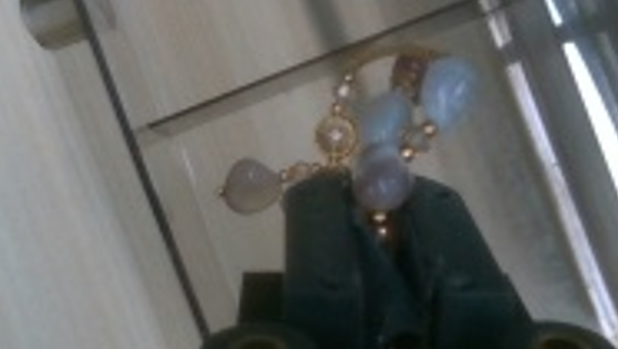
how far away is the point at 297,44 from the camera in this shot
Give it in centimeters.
The point at 297,44 sits about 19.6 cm away.
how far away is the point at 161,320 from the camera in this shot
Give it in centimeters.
The point at 161,320 sits about 19.4 cm away.
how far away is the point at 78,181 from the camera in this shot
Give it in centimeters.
The point at 78,181 sits about 19.4 cm away.
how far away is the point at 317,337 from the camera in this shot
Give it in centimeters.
The point at 317,337 sits about 8.0 cm away.
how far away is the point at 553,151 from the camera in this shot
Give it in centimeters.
The point at 553,151 sits about 19.6 cm away.
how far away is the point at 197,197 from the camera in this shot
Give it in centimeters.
The point at 197,197 sits about 19.4 cm away.
